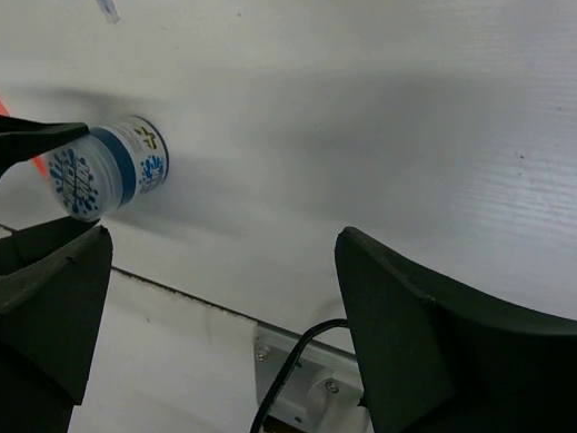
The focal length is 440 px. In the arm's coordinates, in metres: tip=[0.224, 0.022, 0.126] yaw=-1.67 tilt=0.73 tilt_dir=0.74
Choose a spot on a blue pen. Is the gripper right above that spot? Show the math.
Blue pen: at (106, 8)
Going straight down, the gripper lands at: (359, 131)
Gap right in the image ≈ -0.201 m
Gap up in the image ≈ 0.065 m
Image right, in the arm's axes = (cos(yaw), sin(yaw)) = (cos(-1.67), sin(-1.67)) = (-0.099, -0.995)
Image up, in the arm's axes = (-sin(yaw), cos(yaw)) = (0.995, -0.099)
Move = gap right × image right + gap up × image up = -0.201 × (-0.099, -0.995) + 0.065 × (0.995, -0.099) = (0.085, 0.194) m
Target = tip + move = (0.224, 0.022) + (0.085, 0.194) = (0.309, 0.216) m
Distance to move = √(0.085² + 0.194²) = 0.212 m
Lined up (within 0.02 m)? 0.212 ≥ 0.02, so no
